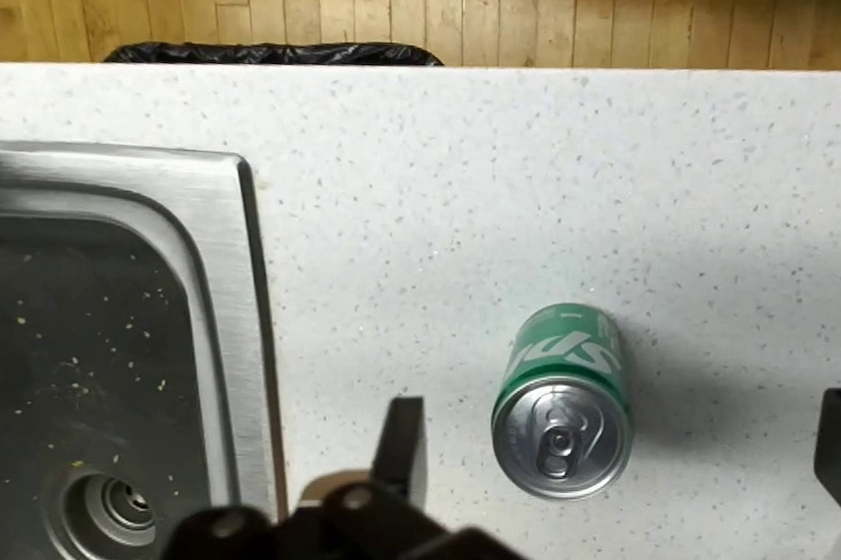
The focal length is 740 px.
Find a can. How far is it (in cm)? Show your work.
Position in the image: (560, 414)
Opposite edges: (494, 410), (628, 394)
Size in the image = sqrt((628 - 494)^2 + (410 - 394)^2) = 135 px
Physical size ≈ 5.3 cm
Depth = focal length * physical size / size in the image = 740 * 5.3 / 135 = 29.1 cm
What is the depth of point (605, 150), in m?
0.350
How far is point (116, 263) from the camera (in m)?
0.495
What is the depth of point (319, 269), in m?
0.390
